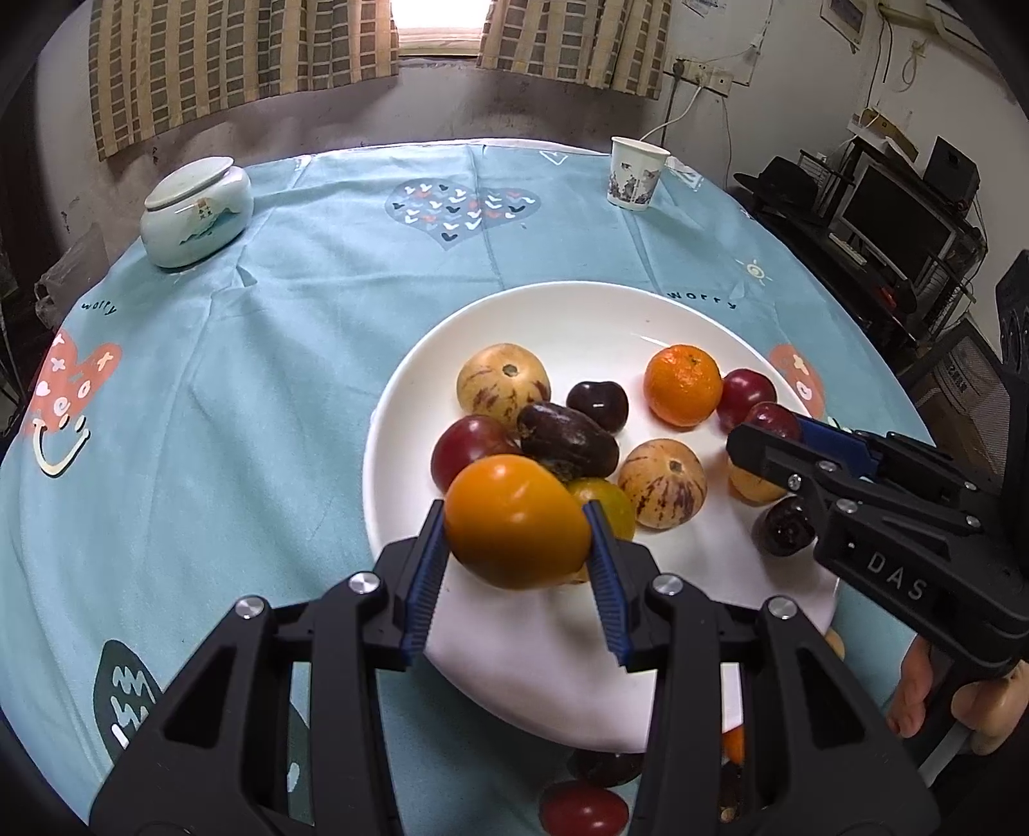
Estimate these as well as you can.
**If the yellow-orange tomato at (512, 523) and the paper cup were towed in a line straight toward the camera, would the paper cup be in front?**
no

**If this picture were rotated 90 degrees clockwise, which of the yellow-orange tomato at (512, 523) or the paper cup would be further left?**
the yellow-orange tomato

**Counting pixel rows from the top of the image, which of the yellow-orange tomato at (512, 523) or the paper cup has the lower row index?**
the paper cup

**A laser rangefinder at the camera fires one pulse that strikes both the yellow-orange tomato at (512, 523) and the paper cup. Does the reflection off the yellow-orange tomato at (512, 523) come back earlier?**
yes

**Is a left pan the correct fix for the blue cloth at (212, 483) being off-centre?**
yes

